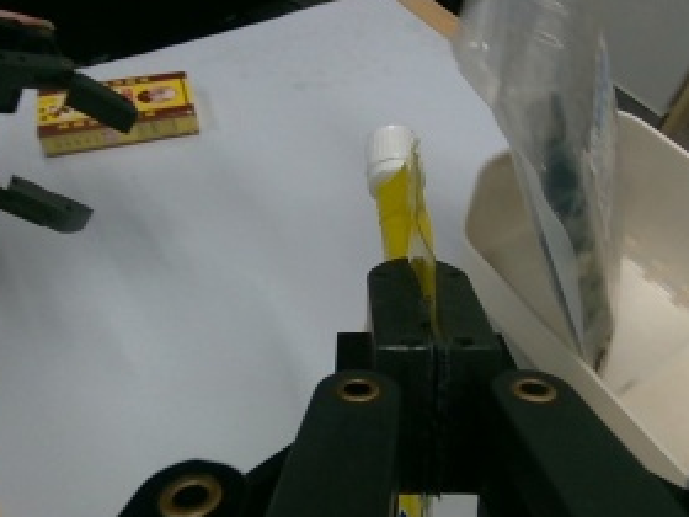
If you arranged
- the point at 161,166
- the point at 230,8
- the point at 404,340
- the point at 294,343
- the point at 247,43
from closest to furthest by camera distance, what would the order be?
1. the point at 404,340
2. the point at 294,343
3. the point at 161,166
4. the point at 247,43
5. the point at 230,8

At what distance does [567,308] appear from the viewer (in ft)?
0.83

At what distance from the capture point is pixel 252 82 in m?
0.51

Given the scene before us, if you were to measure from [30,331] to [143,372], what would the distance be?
0.08m

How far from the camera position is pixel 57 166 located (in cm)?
43.1

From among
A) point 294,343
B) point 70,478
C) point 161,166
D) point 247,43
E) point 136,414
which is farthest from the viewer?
point 247,43

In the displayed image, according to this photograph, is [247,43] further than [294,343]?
Yes

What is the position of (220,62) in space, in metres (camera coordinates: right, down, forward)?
(-0.121, -0.191, 0.529)

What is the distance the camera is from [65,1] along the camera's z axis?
132.2cm

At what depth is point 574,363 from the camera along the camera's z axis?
11.20 inches

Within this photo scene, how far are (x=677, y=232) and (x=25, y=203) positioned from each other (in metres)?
0.39

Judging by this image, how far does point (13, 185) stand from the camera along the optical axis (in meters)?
0.27

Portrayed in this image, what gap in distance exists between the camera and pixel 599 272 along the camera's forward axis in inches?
10.03

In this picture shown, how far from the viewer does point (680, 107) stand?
1.34 meters

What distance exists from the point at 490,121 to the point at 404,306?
0.44 metres

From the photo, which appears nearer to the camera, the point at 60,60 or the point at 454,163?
the point at 60,60

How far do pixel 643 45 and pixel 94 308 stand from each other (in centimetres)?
149.1

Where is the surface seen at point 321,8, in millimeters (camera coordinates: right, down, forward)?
(-26, -281, 607)

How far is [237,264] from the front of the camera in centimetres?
37.6

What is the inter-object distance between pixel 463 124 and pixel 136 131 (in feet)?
0.93

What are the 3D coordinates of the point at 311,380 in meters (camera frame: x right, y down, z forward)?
(-0.020, 0.074, 0.323)

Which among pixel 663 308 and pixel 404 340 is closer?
pixel 404 340
